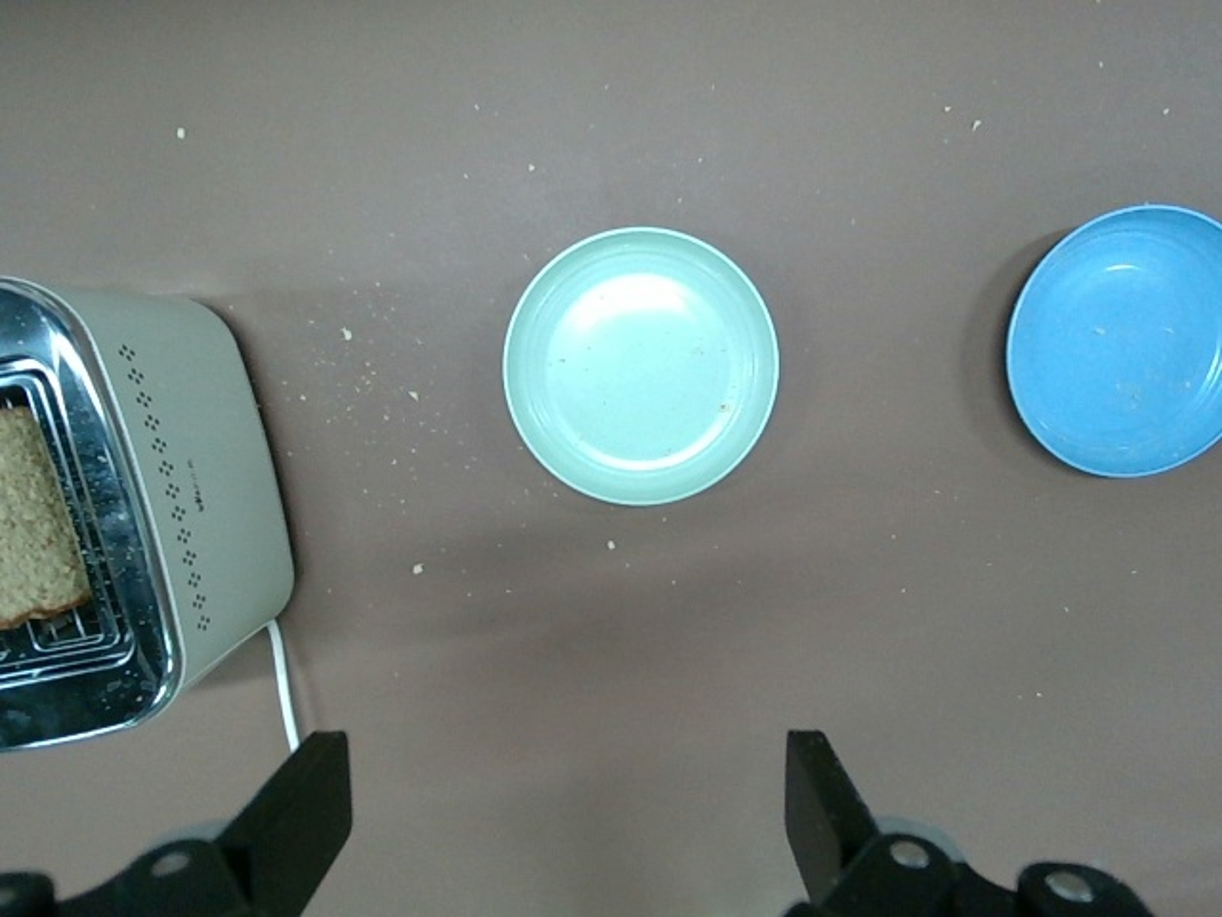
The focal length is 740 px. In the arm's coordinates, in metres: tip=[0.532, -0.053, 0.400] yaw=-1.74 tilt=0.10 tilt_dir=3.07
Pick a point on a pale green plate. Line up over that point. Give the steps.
Pale green plate: pixel (644, 365)
Going straight down, the gripper lands at: (597, 449)
Error right in the picture ≈ 0.036 m
Error up in the picture ≈ 0.062 m
Picture right, in the arm's axes = (cos(yaw), sin(yaw)) = (cos(-1.74), sin(-1.74)) = (-0.168, -0.986)
Picture up, in the arm's axes = (-sin(yaw), cos(yaw)) = (0.986, -0.168)
Move = error right × picture right + error up × picture up = 0.036 × (-0.168, -0.986) + 0.062 × (0.986, -0.168) = (0.055, -0.046) m
New position = tip + move = (0.532, -0.053) + (0.055, -0.046) = (0.587, -0.099) m
Distance to move = √(0.055² + (-0.046)²) = 0.072 m
Lined up already (within 0.02 m)? 0.072 ≥ 0.02, so no
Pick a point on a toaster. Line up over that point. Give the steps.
Toaster: pixel (193, 480)
Going straight down, the gripper lands at: (597, 449)
Error right in the picture ≈ -0.237 m
Error up in the picture ≈ 0.007 m (measured parallel to the ground, though from here the point appears below the landing spot)
Picture right, in the arm's axes = (cos(yaw), sin(yaw)) = (cos(-1.74), sin(-1.74)) = (-0.168, -0.986)
Picture up, in the arm's axes = (-sin(yaw), cos(yaw)) = (0.986, -0.168)
Move = error right × picture right + error up × picture up = -0.237 × (-0.168, -0.986) + 0.007 × (0.986, -0.168) = (0.047, 0.233) m
New position = tip + move = (0.532, -0.053) + (0.047, 0.233) = (0.579, 0.180) m
Distance to move = √(0.047² + 0.233²) = 0.238 m
Lined up already (within 0.02 m)? 0.238 ≥ 0.02, so no
